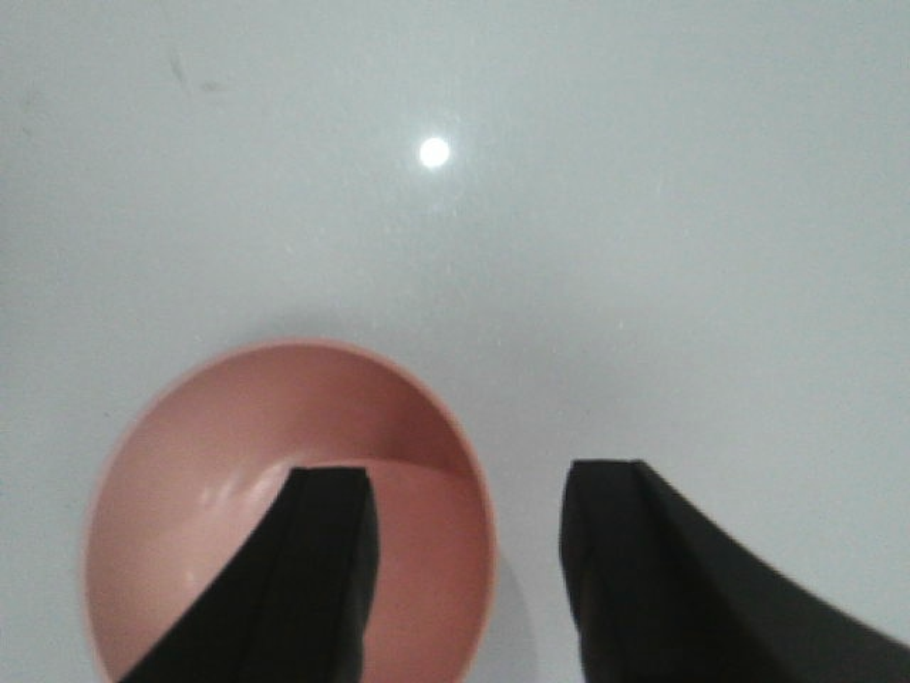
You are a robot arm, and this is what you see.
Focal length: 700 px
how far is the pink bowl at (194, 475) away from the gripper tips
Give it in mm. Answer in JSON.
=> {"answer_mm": 163}
